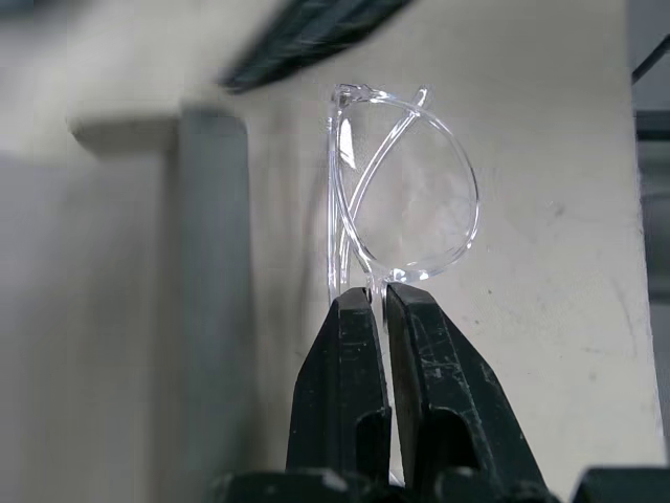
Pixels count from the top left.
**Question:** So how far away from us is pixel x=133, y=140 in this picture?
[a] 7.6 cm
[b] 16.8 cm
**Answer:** b

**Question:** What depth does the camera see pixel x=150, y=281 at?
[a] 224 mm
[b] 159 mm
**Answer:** b

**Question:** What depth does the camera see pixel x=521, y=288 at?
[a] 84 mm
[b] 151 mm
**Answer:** b

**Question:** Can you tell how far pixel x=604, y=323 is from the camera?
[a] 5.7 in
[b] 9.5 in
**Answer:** a

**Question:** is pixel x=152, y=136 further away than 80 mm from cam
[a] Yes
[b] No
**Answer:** a

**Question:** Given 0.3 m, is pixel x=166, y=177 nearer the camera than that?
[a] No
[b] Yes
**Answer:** b

